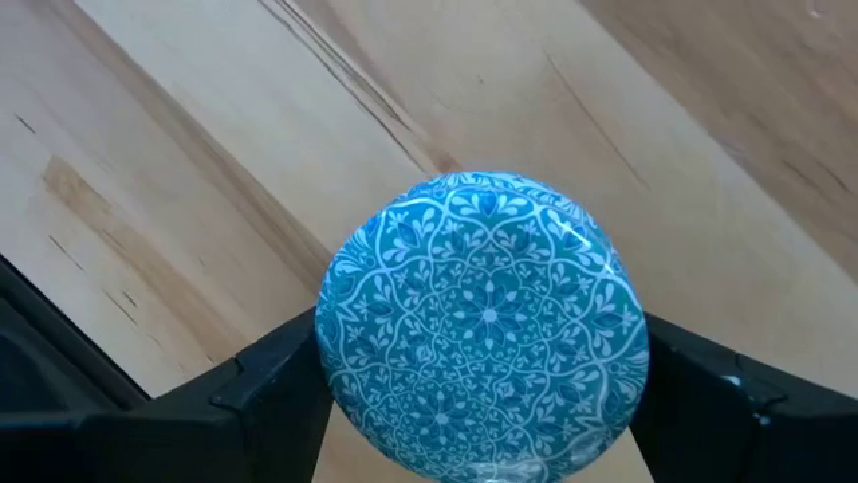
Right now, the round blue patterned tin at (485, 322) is 3.6 cm from the gripper tips.
